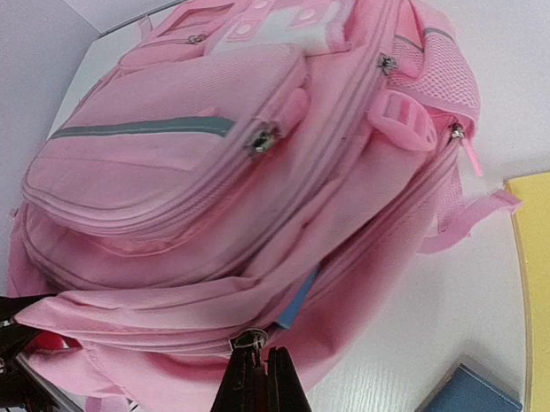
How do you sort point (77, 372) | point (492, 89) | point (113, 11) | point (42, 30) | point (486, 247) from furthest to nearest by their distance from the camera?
1. point (113, 11)
2. point (42, 30)
3. point (492, 89)
4. point (486, 247)
5. point (77, 372)

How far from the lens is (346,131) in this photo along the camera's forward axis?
0.423 feet

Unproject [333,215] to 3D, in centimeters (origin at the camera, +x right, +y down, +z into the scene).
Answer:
(2.3, 0.4, 11.9)

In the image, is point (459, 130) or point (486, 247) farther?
point (486, 247)

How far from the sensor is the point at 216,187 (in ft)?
0.369

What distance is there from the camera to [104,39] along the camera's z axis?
1.853 feet

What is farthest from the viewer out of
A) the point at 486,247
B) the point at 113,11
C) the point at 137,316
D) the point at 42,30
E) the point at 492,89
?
the point at 113,11

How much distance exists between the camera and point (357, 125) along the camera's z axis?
0.132 metres

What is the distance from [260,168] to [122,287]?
0.077 meters

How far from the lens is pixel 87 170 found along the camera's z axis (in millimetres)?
147

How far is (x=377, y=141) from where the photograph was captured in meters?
0.137

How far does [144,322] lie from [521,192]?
27.8 centimetres

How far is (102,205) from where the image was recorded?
122mm

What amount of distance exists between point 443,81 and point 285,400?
19.4cm

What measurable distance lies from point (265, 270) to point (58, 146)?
7.49 inches

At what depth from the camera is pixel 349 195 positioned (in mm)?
123

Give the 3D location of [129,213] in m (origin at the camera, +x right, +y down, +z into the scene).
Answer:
(-0.057, 0.003, 0.112)

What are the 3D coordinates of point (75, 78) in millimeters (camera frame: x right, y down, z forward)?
(-455, -294, 556)

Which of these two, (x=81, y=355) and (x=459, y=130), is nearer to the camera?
(x=81, y=355)

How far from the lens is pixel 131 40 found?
1.648 feet

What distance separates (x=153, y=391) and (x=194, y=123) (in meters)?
0.120

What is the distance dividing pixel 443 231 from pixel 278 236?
0.600 ft

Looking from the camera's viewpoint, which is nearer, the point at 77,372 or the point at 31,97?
the point at 77,372
